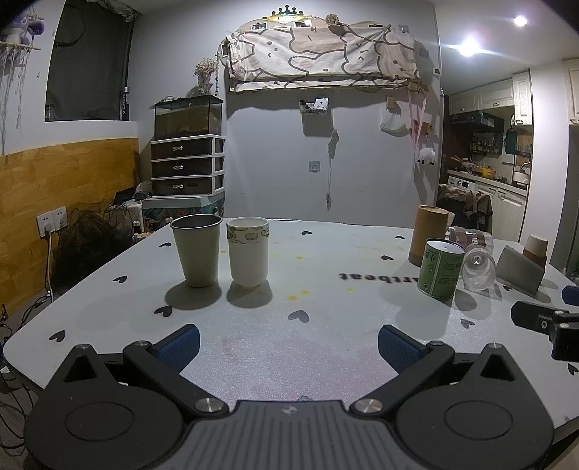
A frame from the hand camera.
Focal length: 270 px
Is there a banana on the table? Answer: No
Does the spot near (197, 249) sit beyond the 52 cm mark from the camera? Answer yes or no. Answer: No
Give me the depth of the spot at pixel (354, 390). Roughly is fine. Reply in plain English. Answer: Approximately 24 cm.
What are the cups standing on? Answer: A white table
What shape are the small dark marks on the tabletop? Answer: Heart-shaped
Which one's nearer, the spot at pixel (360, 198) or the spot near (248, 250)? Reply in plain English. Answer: Closer: the spot near (248, 250)
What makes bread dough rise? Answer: Yeast
